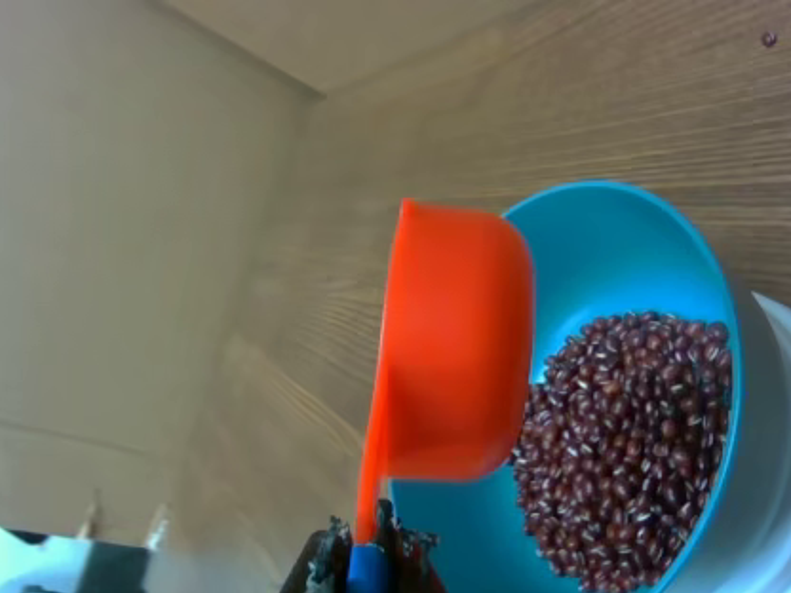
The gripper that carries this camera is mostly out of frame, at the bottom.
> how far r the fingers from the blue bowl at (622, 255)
19.9cm
